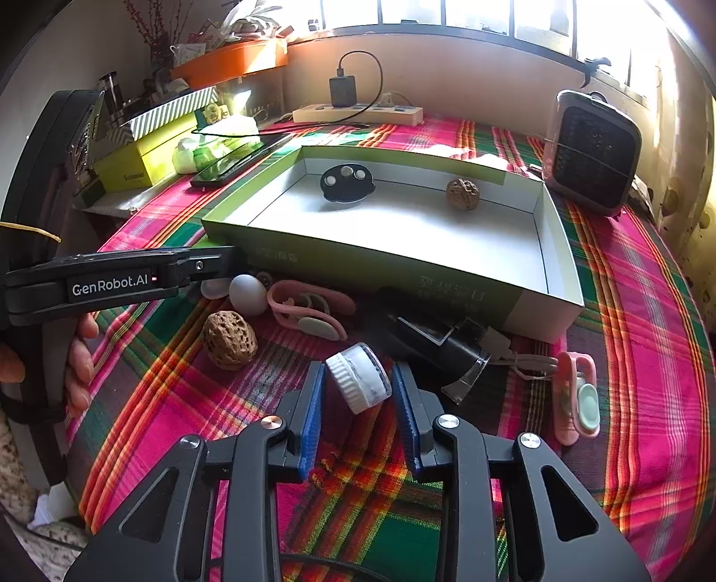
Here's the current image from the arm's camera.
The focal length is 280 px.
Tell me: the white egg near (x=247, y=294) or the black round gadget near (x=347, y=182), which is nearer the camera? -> white egg
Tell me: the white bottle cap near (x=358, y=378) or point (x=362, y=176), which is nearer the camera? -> white bottle cap near (x=358, y=378)
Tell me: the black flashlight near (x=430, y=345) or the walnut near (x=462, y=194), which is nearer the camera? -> black flashlight
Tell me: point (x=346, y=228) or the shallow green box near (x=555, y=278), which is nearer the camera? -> shallow green box near (x=555, y=278)
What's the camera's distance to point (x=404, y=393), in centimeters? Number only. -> 9.3
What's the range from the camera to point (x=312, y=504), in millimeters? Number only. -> 92
